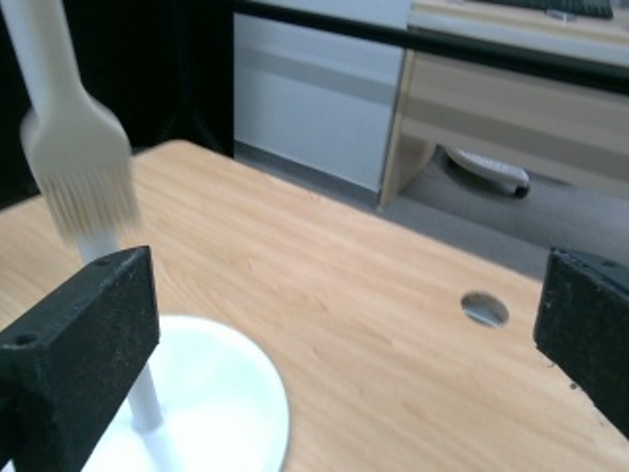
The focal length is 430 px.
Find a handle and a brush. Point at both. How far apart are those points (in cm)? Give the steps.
Handle: at (46, 38), depth ≈ 14.7 cm
Brush: at (75, 140), depth ≈ 17.3 cm
Offset across the image ≈ 3.0 cm
Depth offset = 17.3 − 14.7 = 2.6 cm
Straight-line distance = √(offset across the image² + depth offset²) = √(3.0² + 2.6²) = 4.0 cm
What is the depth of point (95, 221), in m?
0.20
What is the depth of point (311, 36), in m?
1.58
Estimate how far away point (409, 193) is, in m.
1.90
